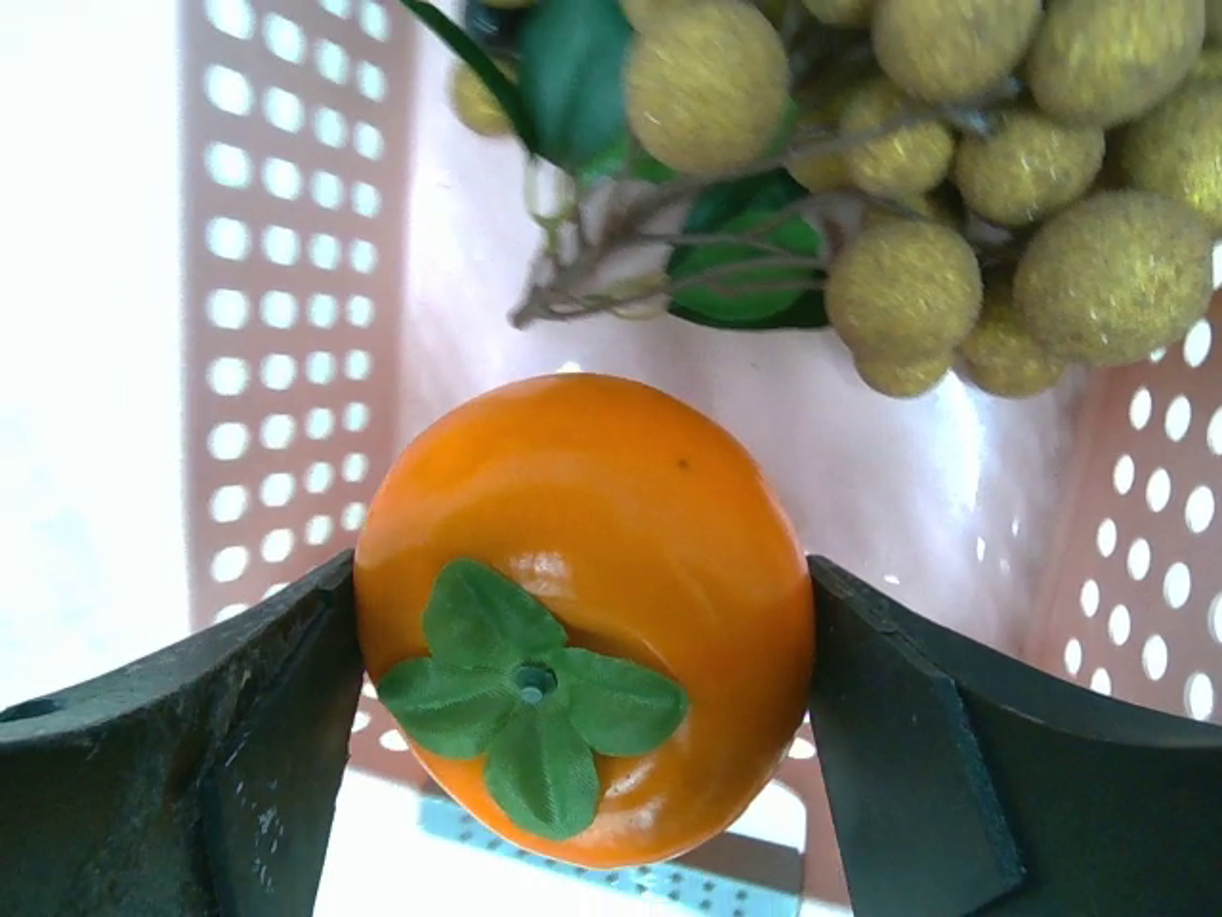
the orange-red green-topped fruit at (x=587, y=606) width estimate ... 7 cm
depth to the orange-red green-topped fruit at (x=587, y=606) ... 10 cm
